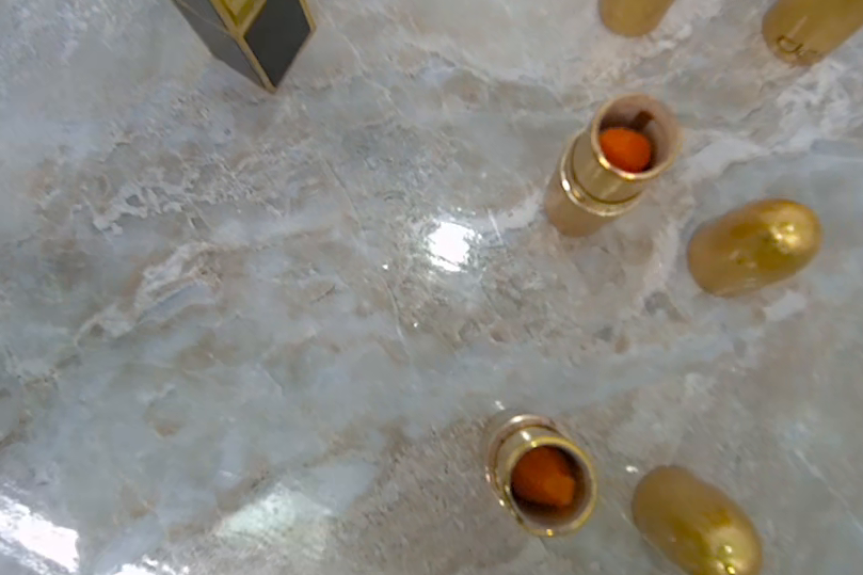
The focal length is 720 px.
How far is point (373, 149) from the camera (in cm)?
20.1
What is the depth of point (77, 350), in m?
0.201
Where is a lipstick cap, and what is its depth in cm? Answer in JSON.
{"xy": [751, 245], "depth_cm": 15.8}
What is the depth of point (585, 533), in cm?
18.0
